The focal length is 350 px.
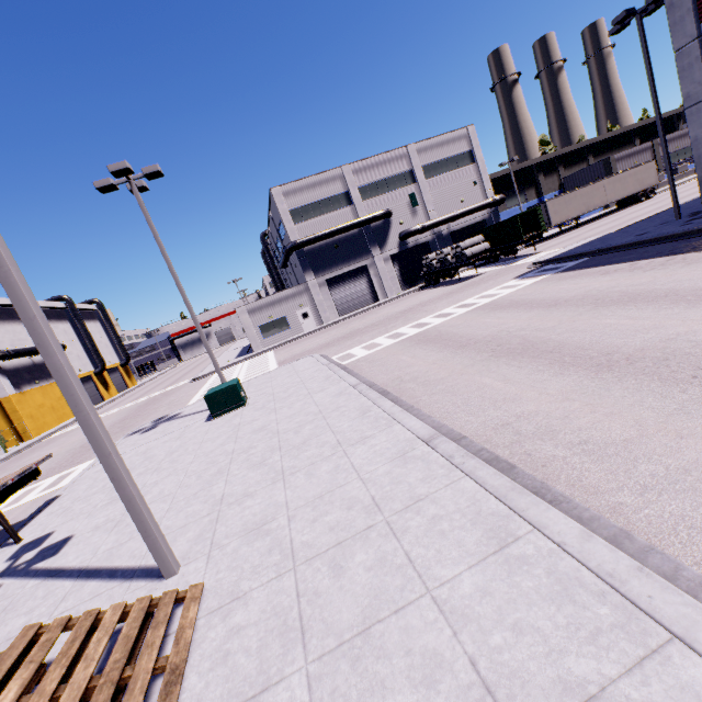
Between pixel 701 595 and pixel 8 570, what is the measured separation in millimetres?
11256

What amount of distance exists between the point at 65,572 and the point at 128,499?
131 inches

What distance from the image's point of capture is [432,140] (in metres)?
39.9

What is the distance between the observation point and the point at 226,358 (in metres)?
44.5

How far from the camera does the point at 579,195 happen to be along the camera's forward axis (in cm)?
3722

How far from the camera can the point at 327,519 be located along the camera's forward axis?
4.97 metres

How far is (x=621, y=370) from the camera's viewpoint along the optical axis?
21.1 feet

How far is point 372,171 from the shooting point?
38.6 meters

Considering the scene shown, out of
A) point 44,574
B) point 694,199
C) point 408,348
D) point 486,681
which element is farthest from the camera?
point 694,199

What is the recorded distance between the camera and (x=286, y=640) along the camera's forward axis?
3.39 m

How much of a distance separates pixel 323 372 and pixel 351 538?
1033 centimetres

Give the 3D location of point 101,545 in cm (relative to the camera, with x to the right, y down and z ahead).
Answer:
(-488, 381, 687)

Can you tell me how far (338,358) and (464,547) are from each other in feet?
47.2

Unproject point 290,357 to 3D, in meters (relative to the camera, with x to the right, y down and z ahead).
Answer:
(-4.35, 0.43, 25.06)

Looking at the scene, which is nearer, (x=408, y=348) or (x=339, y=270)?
(x=408, y=348)

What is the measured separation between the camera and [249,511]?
5973mm

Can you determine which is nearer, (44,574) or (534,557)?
(534,557)

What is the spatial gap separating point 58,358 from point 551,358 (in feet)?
29.8

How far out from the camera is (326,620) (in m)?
3.44

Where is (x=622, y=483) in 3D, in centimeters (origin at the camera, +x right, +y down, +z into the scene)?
(311, 152, 402)

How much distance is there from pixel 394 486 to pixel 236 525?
2698 millimetres

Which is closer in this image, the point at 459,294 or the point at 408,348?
the point at 408,348

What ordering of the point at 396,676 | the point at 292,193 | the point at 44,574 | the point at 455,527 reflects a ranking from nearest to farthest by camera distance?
the point at 396,676, the point at 455,527, the point at 44,574, the point at 292,193
